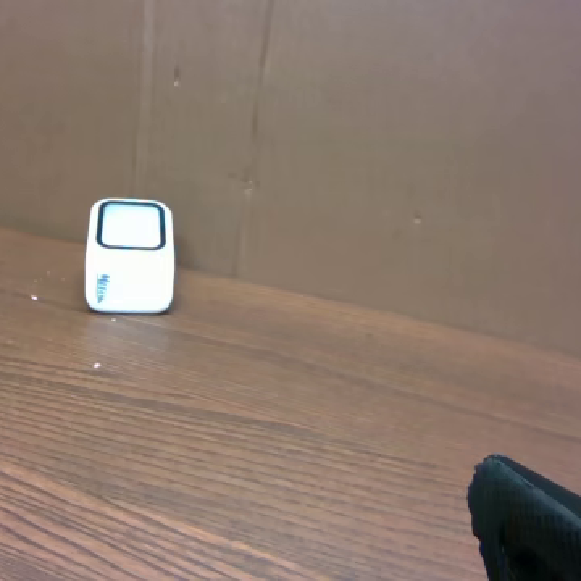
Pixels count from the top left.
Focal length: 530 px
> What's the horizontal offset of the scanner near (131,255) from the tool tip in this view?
Left by 93mm
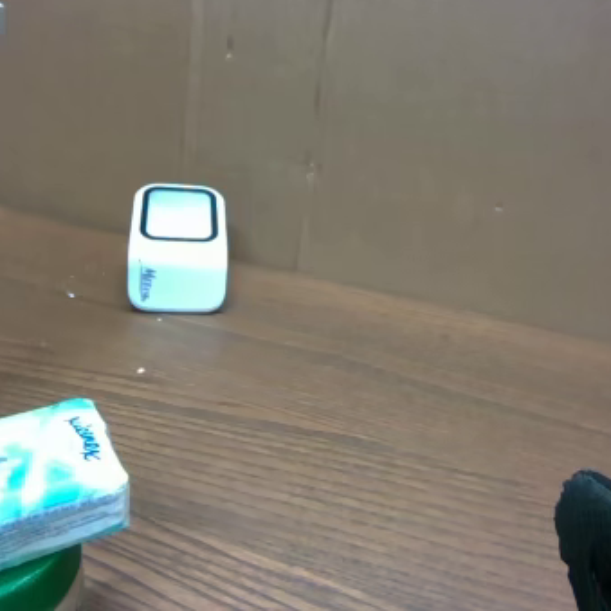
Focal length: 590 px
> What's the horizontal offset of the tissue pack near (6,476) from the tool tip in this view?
Left by 93mm
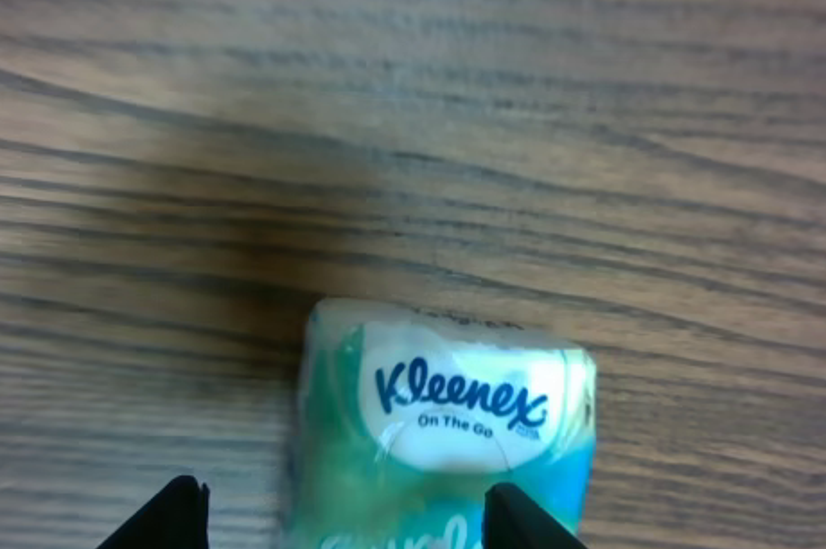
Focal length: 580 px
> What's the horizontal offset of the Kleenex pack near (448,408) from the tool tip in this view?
Right by 15mm
